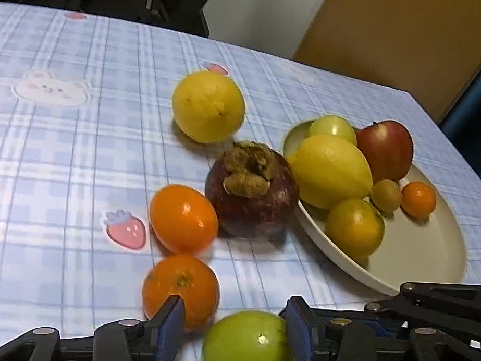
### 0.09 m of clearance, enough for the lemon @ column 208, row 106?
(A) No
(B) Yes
(B)

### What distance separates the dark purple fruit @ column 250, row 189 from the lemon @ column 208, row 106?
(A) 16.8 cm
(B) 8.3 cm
(B)

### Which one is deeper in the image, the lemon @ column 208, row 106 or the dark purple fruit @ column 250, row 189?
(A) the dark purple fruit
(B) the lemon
(B)

